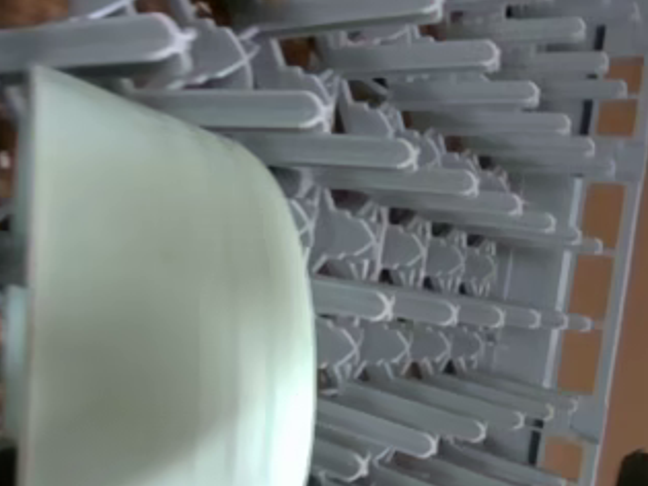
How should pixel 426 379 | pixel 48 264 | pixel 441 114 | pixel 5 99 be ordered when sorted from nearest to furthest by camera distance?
pixel 48 264
pixel 5 99
pixel 441 114
pixel 426 379

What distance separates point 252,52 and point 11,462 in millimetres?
217

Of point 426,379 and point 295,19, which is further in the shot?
point 426,379

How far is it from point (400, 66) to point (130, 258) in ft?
0.77

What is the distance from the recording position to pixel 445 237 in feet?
1.39

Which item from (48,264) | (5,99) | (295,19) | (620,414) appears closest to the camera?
(48,264)

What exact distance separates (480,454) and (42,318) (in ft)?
1.43

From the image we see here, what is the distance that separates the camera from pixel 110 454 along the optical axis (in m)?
0.08

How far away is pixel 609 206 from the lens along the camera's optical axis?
1.614 ft

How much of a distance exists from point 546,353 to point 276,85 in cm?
31.2

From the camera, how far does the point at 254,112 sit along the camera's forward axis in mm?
191

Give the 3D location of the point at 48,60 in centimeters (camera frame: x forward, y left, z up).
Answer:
(16.8, 7.0, 4.6)

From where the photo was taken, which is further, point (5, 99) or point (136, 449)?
point (5, 99)

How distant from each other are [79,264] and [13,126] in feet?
0.47

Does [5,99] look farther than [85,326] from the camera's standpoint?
Yes

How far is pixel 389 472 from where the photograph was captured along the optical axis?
404 millimetres

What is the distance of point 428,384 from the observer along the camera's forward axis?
414 millimetres

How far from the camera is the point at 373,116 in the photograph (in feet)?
1.09

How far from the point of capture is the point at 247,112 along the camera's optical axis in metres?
0.19

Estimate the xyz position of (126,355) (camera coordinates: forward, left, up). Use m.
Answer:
(0.086, 0.025, -0.014)

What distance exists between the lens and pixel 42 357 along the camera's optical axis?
0.263 feet

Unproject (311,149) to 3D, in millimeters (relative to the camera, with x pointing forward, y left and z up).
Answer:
(229, 4, 32)

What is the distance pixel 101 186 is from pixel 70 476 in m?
0.04
